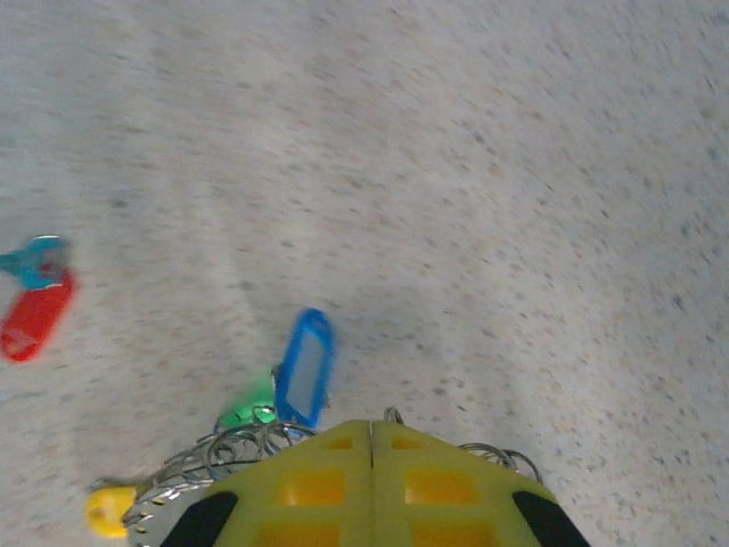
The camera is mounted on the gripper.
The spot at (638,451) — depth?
7.4 in

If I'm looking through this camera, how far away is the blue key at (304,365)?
7.5 in

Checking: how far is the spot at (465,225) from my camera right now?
7.8 in

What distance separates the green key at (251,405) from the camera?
7.8 in

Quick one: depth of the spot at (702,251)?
7.6 in

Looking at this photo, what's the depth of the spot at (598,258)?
7.6 in

